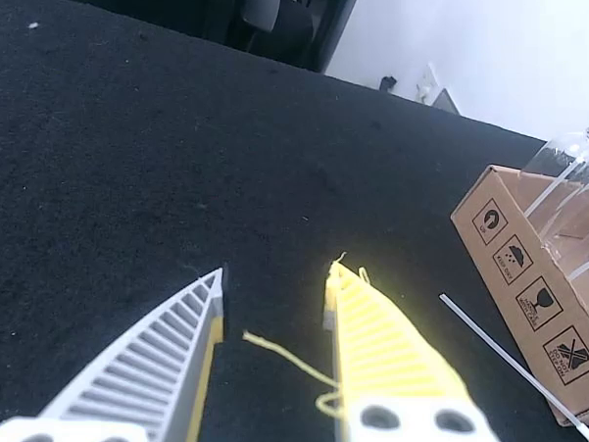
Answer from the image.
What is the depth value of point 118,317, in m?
0.205 meters
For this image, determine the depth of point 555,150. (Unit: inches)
11.3 inches
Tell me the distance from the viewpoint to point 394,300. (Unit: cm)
26.8 centimeters
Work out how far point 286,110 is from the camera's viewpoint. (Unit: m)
0.382 meters
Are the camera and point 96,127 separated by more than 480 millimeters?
nope
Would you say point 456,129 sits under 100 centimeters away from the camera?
yep
